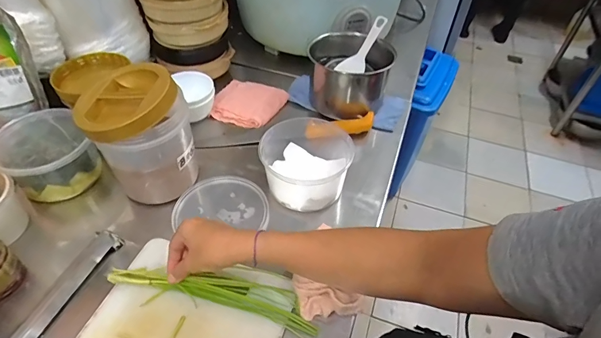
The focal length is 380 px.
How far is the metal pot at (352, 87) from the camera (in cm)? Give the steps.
Edges: (307, 55), (396, 55)
Real size ≈ 18.9 cm
Apparent size = 396 − 307 = 89 px
Distance from the camera = focal length × real size ÷ apparent size = 380 × 18.9 ÷ 89 = 80.7 cm
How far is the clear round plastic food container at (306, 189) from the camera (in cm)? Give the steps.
Edges: (257, 153), (355, 153)
Real size ≈ 15.9 cm
Apparent size = 355 − 257 = 98 px
Distance from the camera = focal length × real size ÷ apparent size = 380 × 15.9 ÷ 98 = 61.7 cm
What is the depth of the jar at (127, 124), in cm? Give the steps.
Edges: (105, 75), (186, 190)
Real size ≈ 21.5 cm
Apparent size = √((186 − 105)² + (190 − 75)²) = 141 px
Distance from the camera = focal length × real size ÷ apparent size = 380 × 21.5 ÷ 141 = 57.9 cm
